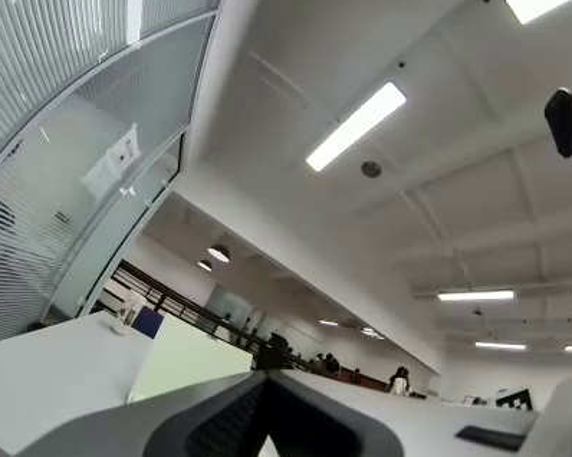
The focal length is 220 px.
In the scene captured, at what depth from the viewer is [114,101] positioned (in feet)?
2.690

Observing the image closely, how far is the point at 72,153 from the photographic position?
0.732 meters

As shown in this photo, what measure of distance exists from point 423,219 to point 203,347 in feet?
12.177

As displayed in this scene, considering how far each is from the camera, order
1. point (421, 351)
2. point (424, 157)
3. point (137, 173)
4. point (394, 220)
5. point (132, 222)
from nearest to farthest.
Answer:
point (137, 173)
point (132, 222)
point (424, 157)
point (394, 220)
point (421, 351)

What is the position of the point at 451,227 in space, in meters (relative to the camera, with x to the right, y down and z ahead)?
(2.724, -0.100, 3.228)

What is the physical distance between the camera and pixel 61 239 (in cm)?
92.9

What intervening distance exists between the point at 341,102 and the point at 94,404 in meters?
3.142

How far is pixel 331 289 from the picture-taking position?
11.729 ft

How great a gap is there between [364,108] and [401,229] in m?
2.651

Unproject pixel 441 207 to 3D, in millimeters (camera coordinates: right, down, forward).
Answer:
(2404, -388, 3101)

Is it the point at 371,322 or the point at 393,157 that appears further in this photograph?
the point at 371,322

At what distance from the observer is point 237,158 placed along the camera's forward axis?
342.9cm

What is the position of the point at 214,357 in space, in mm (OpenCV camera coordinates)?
(-210, 388, 557)

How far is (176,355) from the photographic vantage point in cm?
47.8

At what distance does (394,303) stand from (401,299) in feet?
1.031

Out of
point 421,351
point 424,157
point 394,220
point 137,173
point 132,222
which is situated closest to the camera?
point 137,173

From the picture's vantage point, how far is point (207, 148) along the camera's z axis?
10.044 ft

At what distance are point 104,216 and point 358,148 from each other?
309.8 cm

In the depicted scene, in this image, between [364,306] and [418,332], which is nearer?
[364,306]

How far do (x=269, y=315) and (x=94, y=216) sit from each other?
5.027 meters

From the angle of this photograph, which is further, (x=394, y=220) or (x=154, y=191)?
(x=394, y=220)

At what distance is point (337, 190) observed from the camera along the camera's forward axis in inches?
146.24

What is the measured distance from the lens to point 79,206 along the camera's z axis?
0.992 m
